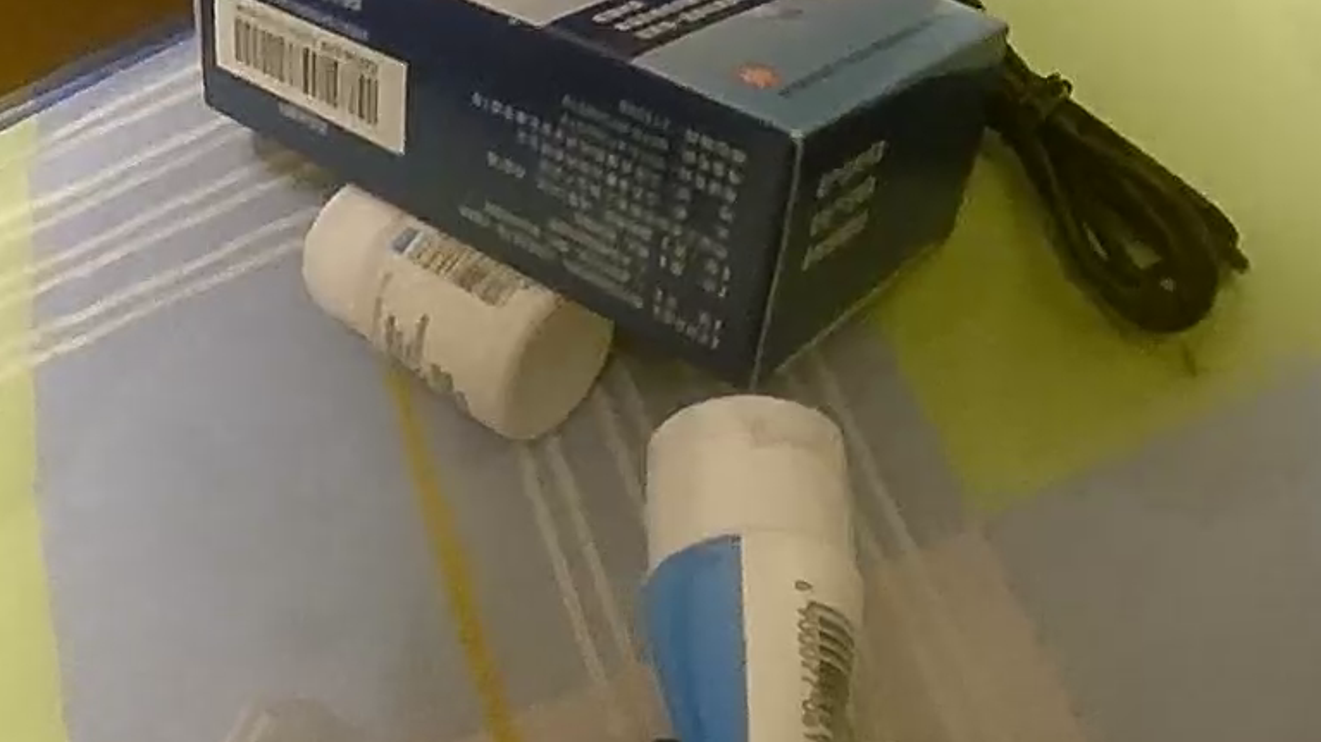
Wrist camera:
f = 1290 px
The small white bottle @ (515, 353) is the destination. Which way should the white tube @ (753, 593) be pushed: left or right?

Left

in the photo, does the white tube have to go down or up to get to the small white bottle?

Up

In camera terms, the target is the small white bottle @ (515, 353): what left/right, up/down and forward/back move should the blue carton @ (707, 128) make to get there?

2.9 cm to the left / 2.5 cm down / 3.0 cm forward

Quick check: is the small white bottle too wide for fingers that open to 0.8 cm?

Yes

